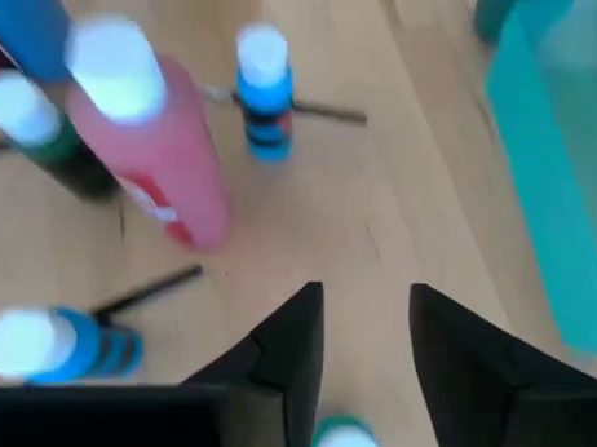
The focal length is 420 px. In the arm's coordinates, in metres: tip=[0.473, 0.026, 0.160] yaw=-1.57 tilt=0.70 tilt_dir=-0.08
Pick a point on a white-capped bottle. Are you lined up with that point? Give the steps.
White-capped bottle: pixel (346, 445)
Spot straight below the gripper: (329, 345)
Error right in the image ≈ 0.001 m
Error up in the image ≈ -0.044 m
Image right, in the arm's axes = (cos(yaw), sin(yaw)) = (cos(-1.57), sin(-1.57)) = (0.001, -1.000)
Image up, in the arm's axes = (-sin(yaw), cos(yaw)) = (1.000, 0.001)
Move = error right · image right + error up · image up = 0.001 · (0.001, -1.000) + (-0.044) · (1.000, 0.001) = (-0.044, -0.001) m
Goal = tip + move = (0.473, 0.026) + (-0.044, -0.001) = (0.429, 0.025) m
Length of the move = √((-0.044)² + (-0.001)²) = 0.044 m
Lined up (within 0.02 m)? 0.044 ≥ 0.02, so no
